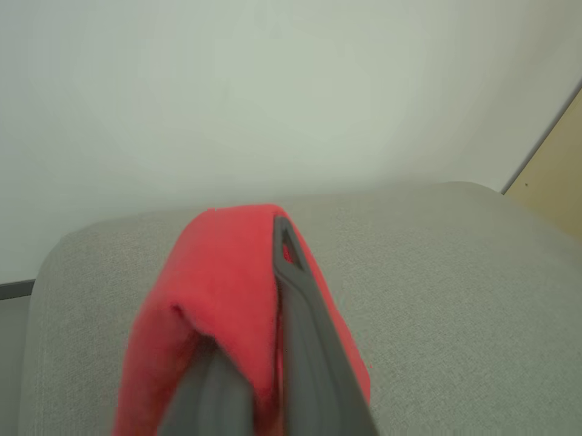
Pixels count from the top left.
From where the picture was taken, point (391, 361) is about thirty-three centimetres away.
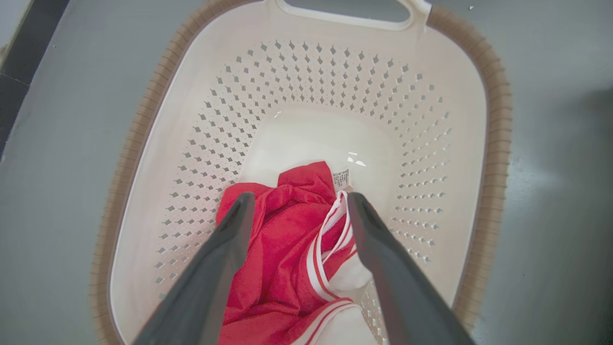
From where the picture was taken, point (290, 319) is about twenty-one centimetres away.
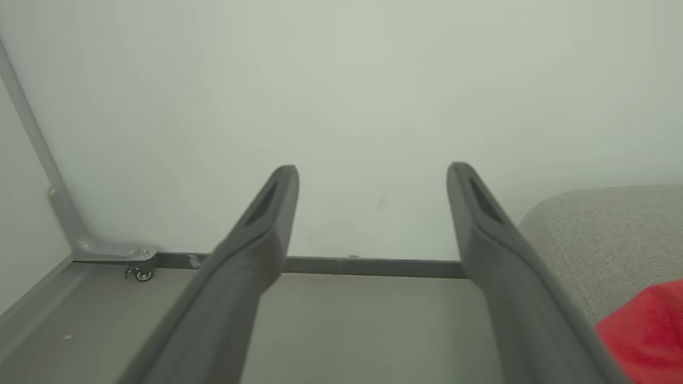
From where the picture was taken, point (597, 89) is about sixty-two centimetres away.
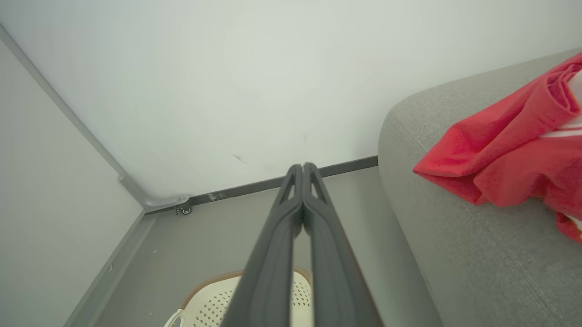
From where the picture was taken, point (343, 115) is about seventy-seven centimetres away.
